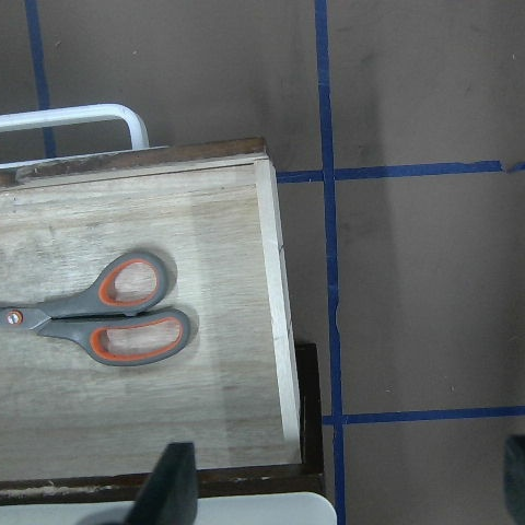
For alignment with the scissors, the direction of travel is left.
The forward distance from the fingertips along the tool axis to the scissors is 199 mm.
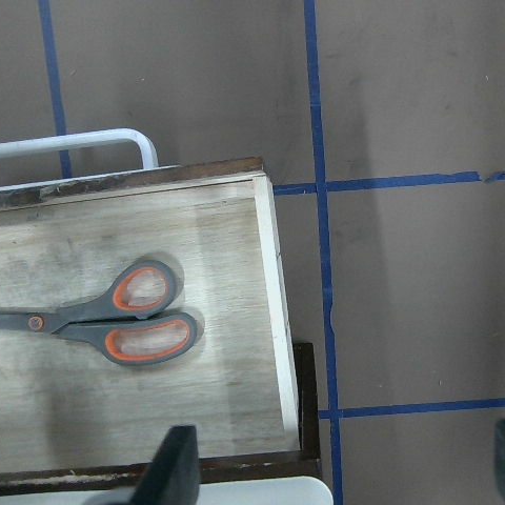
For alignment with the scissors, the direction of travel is left.
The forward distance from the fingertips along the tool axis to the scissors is 213 mm.
